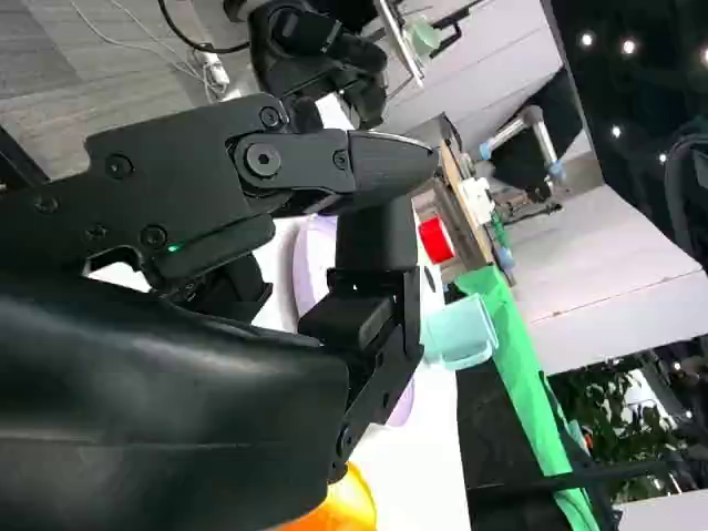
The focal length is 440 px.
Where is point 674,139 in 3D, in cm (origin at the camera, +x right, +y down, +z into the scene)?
(265.3, -105.0, 357.6)

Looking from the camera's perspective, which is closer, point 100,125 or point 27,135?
point 27,135

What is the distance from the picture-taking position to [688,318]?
253.9cm

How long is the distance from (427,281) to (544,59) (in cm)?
301.1

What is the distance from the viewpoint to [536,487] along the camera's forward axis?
73.1 cm

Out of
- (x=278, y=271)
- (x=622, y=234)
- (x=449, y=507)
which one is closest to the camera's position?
(x=278, y=271)

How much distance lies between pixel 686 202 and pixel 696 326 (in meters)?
1.77

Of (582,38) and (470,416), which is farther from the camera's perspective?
(582,38)

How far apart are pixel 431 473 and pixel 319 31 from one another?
42.8 centimetres

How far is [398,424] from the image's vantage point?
1.111 ft

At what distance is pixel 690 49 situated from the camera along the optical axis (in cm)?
320.5

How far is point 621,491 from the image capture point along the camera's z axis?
3.65 m

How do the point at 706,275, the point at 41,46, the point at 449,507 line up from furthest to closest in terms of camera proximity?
the point at 706,275 → the point at 41,46 → the point at 449,507

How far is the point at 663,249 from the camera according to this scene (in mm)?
2644

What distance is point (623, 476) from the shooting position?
2.277 feet

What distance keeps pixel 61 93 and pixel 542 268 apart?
2.80 metres

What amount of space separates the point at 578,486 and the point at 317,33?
0.78 meters

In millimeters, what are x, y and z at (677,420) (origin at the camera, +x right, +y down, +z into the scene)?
(3250, 1563, 4304)

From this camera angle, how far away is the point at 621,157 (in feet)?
12.32

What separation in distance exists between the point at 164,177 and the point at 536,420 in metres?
0.94

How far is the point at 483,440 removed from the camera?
86.7 centimetres

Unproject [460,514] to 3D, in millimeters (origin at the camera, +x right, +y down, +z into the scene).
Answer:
(121, 285, 488)

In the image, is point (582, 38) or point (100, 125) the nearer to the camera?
point (100, 125)
